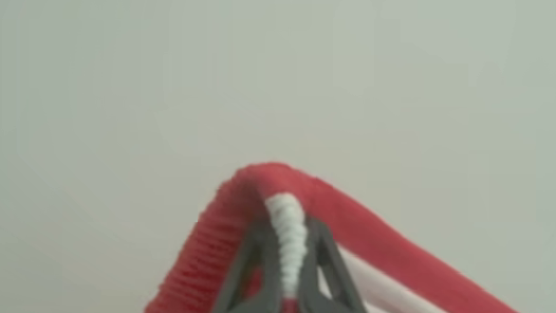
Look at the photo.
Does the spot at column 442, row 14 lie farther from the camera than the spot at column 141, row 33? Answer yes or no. yes
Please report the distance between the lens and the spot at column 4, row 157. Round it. 0.30 m, roughly.
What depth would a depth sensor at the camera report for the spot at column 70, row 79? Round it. Looks like 0.34 m.
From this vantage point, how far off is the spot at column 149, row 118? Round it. Depth: 0.36 m.
